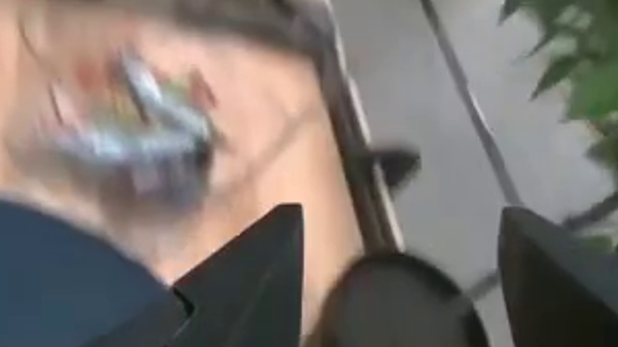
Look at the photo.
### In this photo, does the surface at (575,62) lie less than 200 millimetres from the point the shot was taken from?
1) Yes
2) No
2

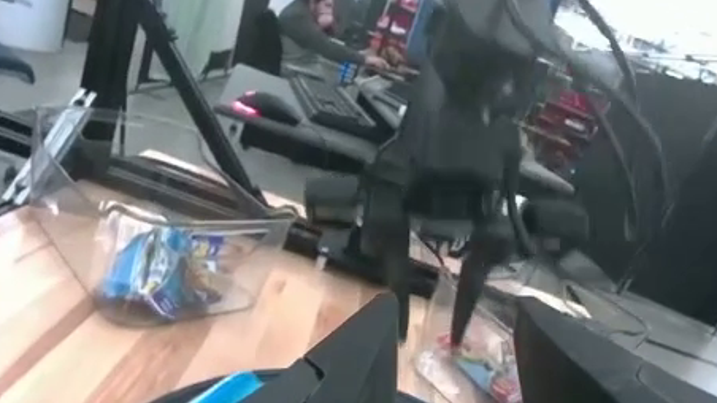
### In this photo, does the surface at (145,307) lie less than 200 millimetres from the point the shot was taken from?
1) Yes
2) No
2

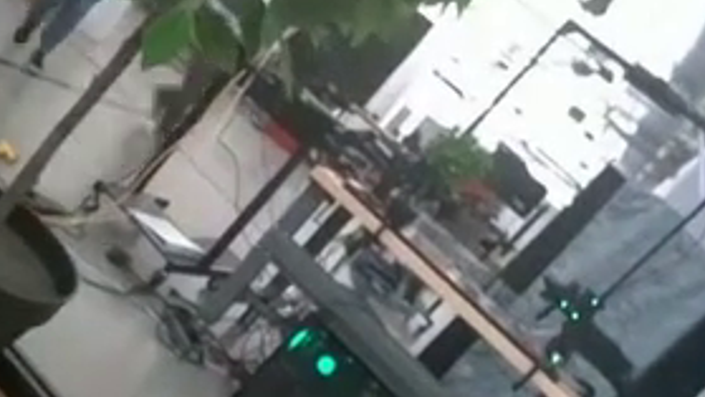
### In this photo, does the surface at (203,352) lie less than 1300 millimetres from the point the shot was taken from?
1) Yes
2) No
2

